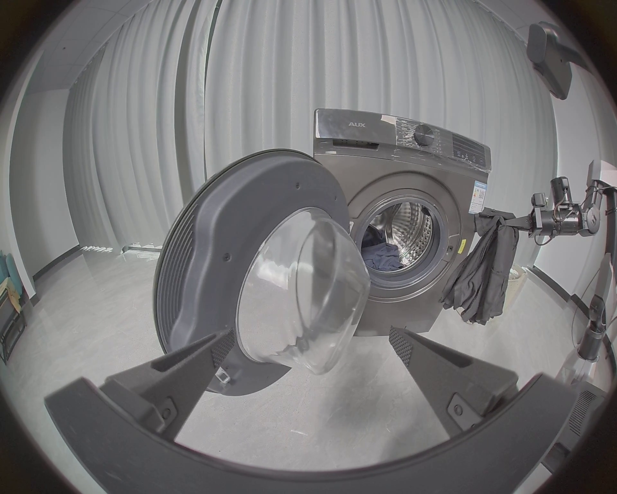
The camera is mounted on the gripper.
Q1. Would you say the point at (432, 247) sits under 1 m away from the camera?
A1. Yes.

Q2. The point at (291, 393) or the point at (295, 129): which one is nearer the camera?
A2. The point at (291, 393).

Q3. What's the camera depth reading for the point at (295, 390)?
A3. 0.475 m.

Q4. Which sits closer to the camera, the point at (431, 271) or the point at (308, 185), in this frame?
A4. The point at (308, 185).

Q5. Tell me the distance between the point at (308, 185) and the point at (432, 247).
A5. 0.537 m.

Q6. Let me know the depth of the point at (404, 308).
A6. 0.591 m.

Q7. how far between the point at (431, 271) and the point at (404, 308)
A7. 0.184 m.

